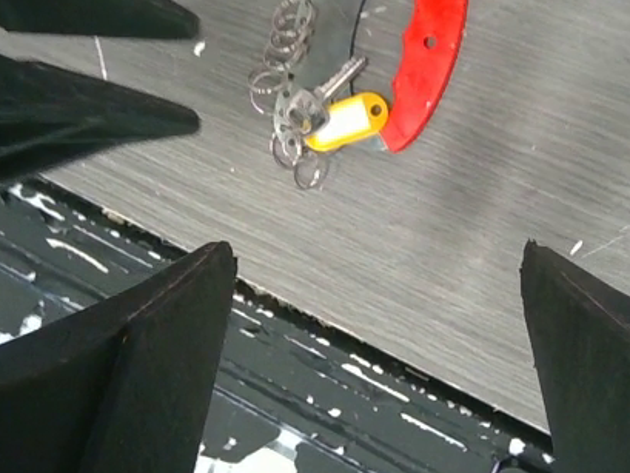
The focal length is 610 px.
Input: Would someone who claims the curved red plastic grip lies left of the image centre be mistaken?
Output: yes
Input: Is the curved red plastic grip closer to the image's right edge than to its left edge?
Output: yes
